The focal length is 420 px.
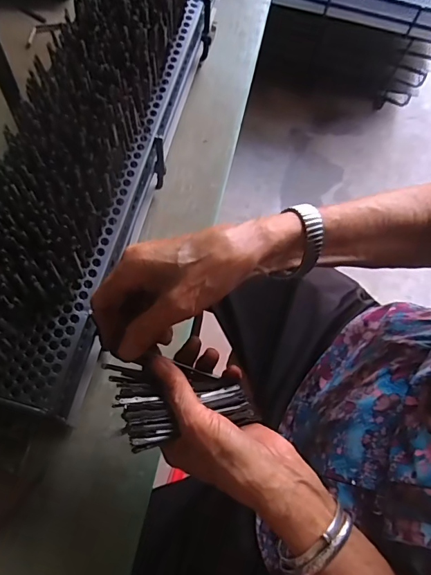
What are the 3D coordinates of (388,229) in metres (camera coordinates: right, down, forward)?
(0.136, -0.043, 0.370)

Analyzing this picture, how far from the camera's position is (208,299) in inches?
11.78

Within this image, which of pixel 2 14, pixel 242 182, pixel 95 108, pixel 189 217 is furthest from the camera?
pixel 242 182

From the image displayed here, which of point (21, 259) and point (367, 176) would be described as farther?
point (367, 176)

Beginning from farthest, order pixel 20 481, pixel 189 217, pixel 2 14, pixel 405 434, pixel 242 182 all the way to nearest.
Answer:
pixel 242 182
pixel 2 14
pixel 189 217
pixel 20 481
pixel 405 434

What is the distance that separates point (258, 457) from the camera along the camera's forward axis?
275 millimetres

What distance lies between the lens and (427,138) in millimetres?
1543

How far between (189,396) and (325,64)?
54.54 inches

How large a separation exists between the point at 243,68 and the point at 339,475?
0.55 metres

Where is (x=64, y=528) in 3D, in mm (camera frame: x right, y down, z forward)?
(-141, 226, 355)

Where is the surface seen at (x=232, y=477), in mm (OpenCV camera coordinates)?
(11, 127, 268)

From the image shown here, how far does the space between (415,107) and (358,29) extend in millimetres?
386

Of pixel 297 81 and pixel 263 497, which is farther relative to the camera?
pixel 297 81

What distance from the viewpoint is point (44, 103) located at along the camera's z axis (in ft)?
1.40

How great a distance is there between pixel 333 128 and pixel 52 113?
1.27 metres

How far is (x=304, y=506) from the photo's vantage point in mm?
269

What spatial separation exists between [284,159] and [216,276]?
1.16 m

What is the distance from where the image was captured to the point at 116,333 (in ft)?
1.03

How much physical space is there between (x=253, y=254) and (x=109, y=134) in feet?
0.71

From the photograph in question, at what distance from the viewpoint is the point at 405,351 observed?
0.40 m

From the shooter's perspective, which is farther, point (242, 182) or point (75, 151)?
point (242, 182)

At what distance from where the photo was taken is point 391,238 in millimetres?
374

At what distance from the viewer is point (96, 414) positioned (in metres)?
0.41
